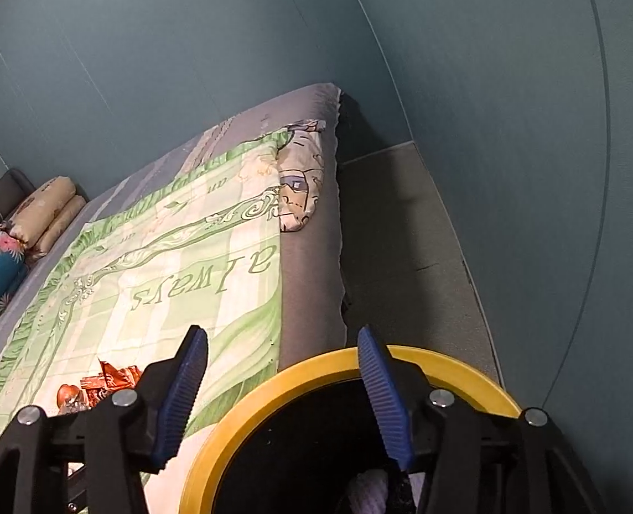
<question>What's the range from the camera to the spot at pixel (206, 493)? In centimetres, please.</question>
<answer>The depth is 22.1 cm.</answer>
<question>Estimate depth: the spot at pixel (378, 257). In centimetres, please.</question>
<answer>That's 114.5 cm.</answer>
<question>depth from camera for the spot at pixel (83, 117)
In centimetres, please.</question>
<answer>157.7 cm.</answer>
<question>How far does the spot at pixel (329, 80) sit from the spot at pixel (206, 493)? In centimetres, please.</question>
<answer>Around 162.6 cm, point to point.</answer>
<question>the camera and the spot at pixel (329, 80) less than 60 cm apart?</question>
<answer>No.</answer>
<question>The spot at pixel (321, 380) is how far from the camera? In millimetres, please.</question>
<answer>Close to 275 mm.</answer>
